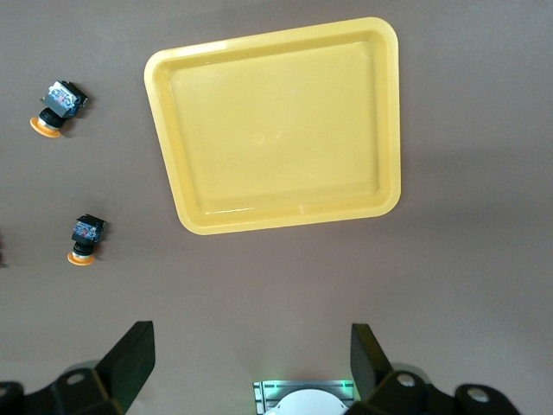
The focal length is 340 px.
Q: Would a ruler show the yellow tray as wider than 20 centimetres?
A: yes
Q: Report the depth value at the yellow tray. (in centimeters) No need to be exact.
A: Around 49 centimetres.
